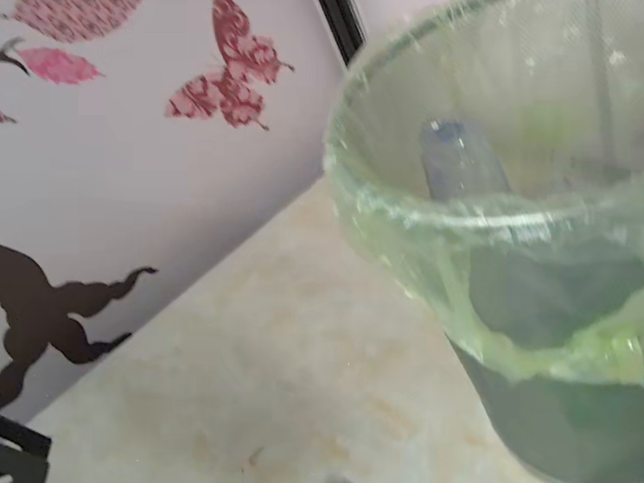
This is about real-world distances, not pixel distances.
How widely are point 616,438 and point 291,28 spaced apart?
71.7 cm

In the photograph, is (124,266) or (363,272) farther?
(124,266)

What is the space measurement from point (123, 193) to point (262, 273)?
0.641 feet

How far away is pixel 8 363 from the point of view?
819 millimetres

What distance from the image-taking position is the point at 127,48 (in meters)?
0.784

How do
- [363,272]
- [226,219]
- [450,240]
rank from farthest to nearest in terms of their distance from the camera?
[226,219], [363,272], [450,240]

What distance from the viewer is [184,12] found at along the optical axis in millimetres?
804

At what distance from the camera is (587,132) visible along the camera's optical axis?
43.8 cm

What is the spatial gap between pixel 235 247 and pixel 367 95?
57.4cm

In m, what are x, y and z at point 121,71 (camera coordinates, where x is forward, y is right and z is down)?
(0.787, -0.221, -0.192)

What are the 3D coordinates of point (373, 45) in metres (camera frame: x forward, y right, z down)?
(0.402, 0.038, -0.127)

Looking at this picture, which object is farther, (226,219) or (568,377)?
(226,219)

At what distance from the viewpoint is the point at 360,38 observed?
91.2cm

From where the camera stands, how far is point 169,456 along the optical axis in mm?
634

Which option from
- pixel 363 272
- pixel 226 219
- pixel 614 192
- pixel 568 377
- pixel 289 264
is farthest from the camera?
pixel 226 219

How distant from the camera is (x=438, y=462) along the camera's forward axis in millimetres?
483

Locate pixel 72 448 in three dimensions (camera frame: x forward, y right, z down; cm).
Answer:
(70.8, -23.8, 19.7)

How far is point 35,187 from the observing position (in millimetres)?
778

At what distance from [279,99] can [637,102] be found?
0.594m

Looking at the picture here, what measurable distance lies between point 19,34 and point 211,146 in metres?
0.233

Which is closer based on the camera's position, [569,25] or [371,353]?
[569,25]

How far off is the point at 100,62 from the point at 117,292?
0.270 metres

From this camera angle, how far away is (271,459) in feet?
1.876
